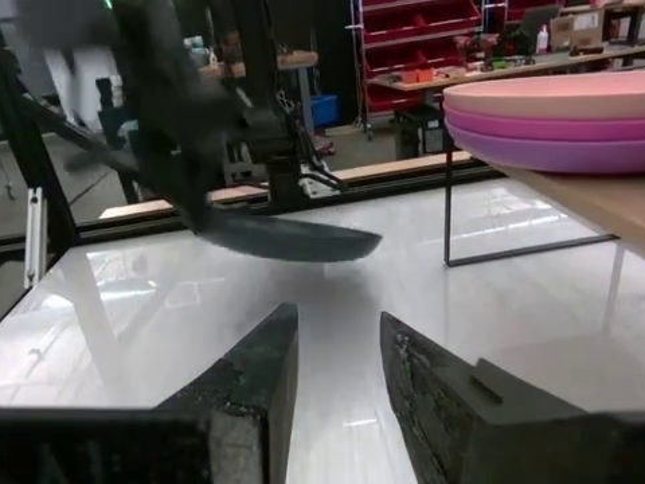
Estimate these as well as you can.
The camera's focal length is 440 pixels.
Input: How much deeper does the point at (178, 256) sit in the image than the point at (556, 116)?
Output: 31 cm.
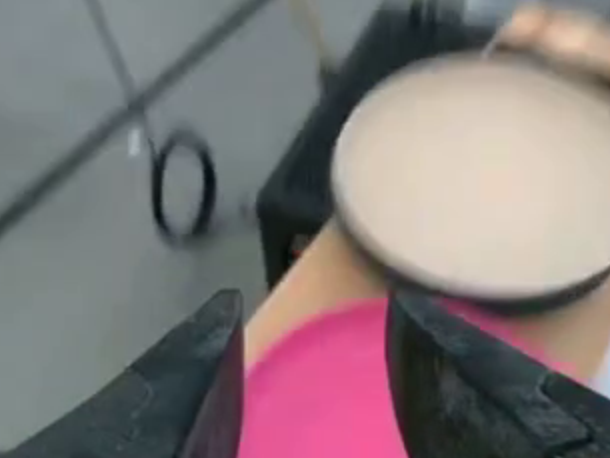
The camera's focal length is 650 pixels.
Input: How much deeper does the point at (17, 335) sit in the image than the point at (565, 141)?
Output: 100 cm.
